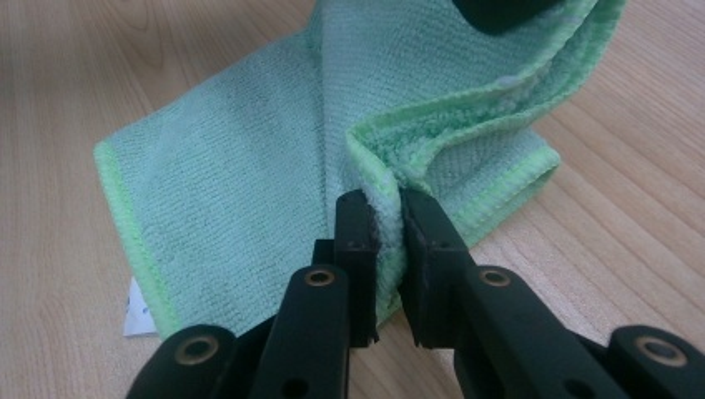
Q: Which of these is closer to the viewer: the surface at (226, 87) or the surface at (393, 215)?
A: The surface at (393, 215)
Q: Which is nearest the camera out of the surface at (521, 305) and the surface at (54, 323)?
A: The surface at (521, 305)
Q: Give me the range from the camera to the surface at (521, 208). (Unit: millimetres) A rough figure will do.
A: Approx. 109 millimeters
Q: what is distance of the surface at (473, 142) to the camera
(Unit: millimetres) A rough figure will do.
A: Approx. 98 millimeters
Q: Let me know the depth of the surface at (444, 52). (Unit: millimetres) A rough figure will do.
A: Approx. 103 millimeters
